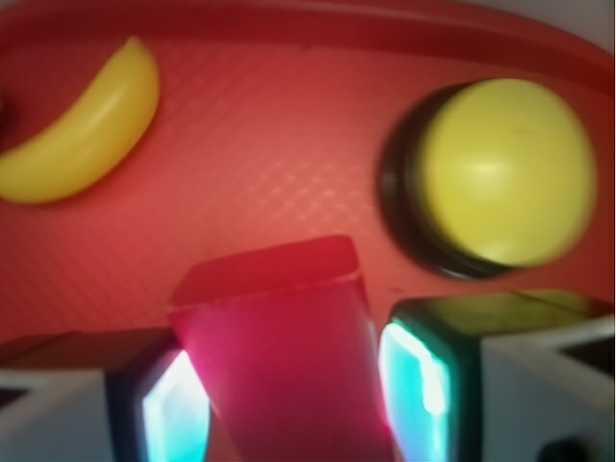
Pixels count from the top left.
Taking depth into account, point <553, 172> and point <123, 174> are 6.8 inches apart.
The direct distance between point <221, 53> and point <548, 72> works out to 6.2 inches.
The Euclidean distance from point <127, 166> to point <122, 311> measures 2.5 inches.
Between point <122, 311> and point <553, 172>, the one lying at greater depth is point <122, 311>.
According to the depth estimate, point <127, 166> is 5.4 inches from the camera.
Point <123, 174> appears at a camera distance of 5.3 inches.
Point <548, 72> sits 5.6 inches from the camera.
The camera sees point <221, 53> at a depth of 5.4 inches.
